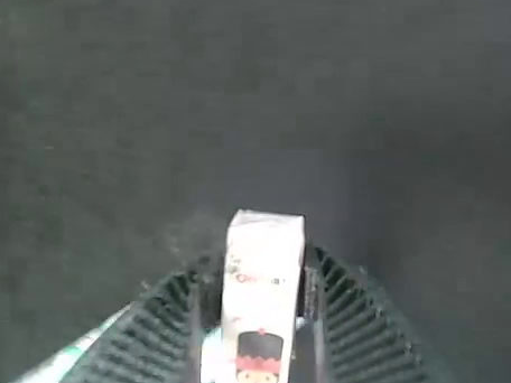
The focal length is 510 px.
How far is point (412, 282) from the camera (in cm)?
18.9
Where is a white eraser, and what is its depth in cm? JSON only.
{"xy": [260, 320], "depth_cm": 11.5}
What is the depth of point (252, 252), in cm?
11.3
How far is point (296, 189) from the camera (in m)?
0.181
